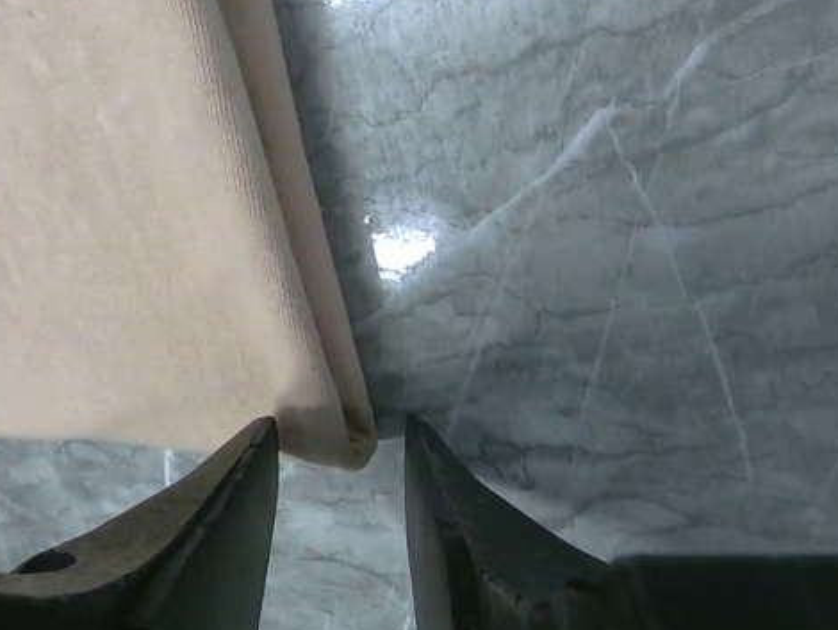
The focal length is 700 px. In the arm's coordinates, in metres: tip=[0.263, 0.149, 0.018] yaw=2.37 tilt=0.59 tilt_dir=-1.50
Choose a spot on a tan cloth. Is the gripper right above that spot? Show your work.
Tan cloth: at (50, 229)
Where the gripper would land: (338, 436)
Offset right in the image ≈ -0.072 m
Offset up in the image ≈ 0.036 m
Image right, in the arm's axes = (cos(yaw), sin(yaw)) = (cos(2.37), sin(2.37)) = (-0.717, 0.697)
Image up, in the arm's axes = (-sin(yaw), cos(yaw)) = (-0.697, -0.717)
Move = offset right × image right + offset up × image up = -0.072 × (-0.717, 0.697) + 0.036 × (-0.697, -0.717) = (0.027, -0.076) m
Target = tip + move = (0.263, 0.149) + (0.027, -0.076) = (0.290, 0.073) m
Distance to move = √(0.027² + (-0.076)²) = 0.081 m
Lined up (within 0.02 m)? 0.081 ≥ 0.02, so no
